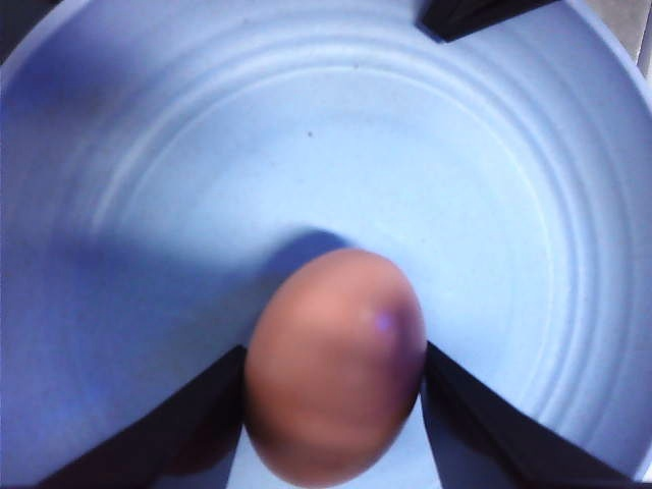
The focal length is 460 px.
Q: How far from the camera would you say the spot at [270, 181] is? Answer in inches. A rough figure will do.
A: 6
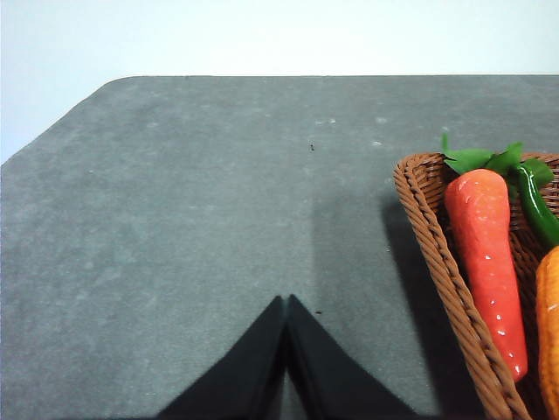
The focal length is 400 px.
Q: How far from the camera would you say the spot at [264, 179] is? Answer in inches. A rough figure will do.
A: 16
